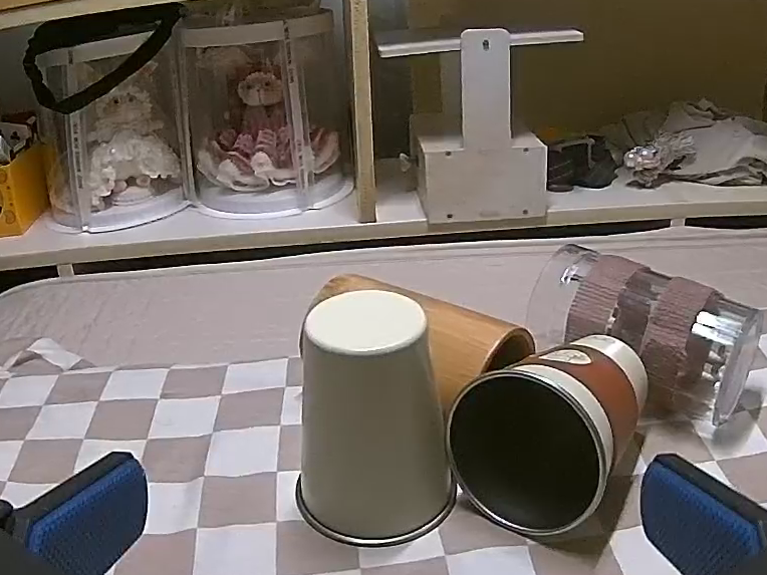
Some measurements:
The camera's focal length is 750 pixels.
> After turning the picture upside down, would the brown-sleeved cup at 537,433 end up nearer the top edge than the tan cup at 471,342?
yes
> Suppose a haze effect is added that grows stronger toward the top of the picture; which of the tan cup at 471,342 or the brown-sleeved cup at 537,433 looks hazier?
the tan cup
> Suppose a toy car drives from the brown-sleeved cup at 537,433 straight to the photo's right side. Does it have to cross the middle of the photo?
no
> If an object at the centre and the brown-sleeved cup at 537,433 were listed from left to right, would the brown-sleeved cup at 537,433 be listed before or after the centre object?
after
